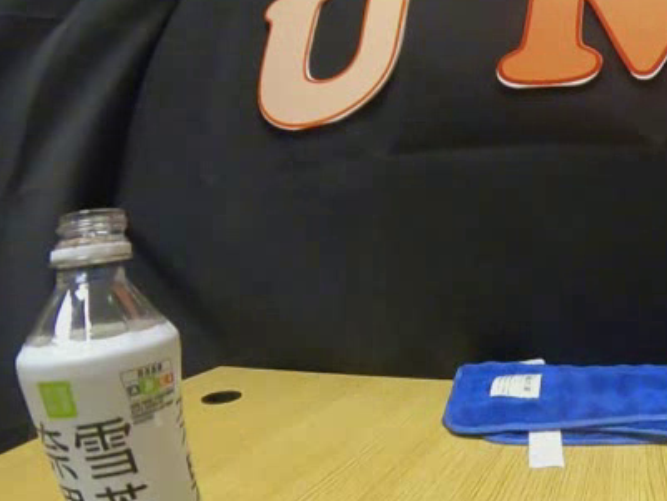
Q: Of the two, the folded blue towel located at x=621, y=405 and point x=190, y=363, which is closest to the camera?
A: The folded blue towel located at x=621, y=405.
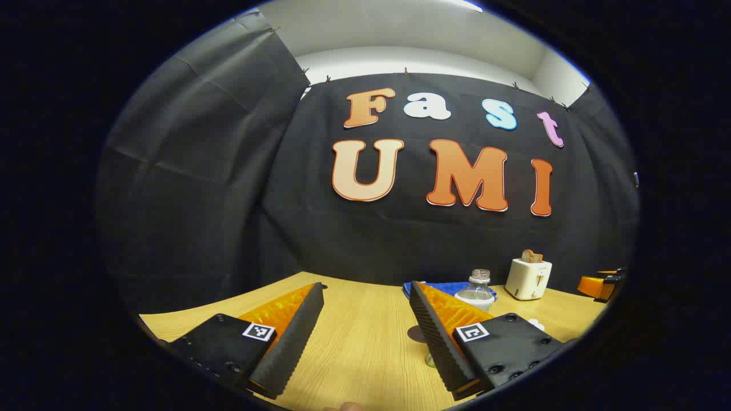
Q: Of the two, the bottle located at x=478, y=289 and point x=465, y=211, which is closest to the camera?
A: The bottle located at x=478, y=289.
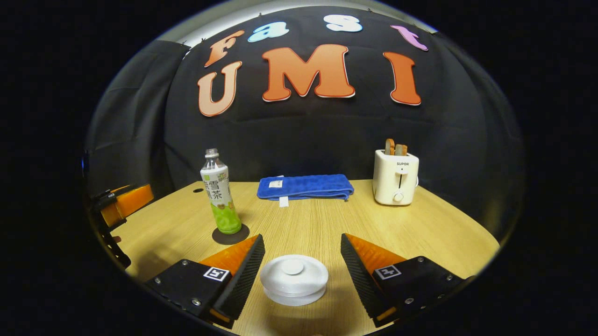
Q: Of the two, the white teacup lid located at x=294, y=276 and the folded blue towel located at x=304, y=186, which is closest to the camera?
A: The white teacup lid.
